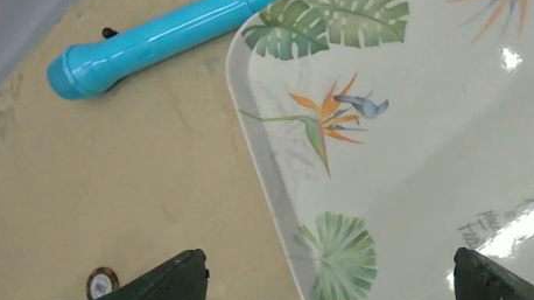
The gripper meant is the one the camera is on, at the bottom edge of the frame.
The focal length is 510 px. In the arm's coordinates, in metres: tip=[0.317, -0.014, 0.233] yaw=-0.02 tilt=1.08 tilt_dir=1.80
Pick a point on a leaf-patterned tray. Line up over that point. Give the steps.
Leaf-patterned tray: pixel (508, 102)
Where the gripper would land: (462, 298)
Gap right in the image ≈ 0.040 m
Gap up in the image ≈ 0.125 m
Image right, in the arm's axes = (cos(yaw), sin(yaw)) = (cos(-0.02), sin(-0.02)) = (1.000, -0.020)
Image up, in the arm's axes = (-sin(yaw), cos(yaw)) = (0.020, 1.000)
Move = gap right × image right + gap up × image up = 0.040 × (1.000, -0.020) + 0.125 × (0.020, 1.000) = (0.043, 0.124) m
Goal = tip + move = (0.317, -0.014) + (0.043, 0.124) = (0.360, 0.110) m
Distance to move = √(0.043² + 0.124²) = 0.131 m
Lined up before the move (within 0.02 m)? 0.131 ≥ 0.02, so no
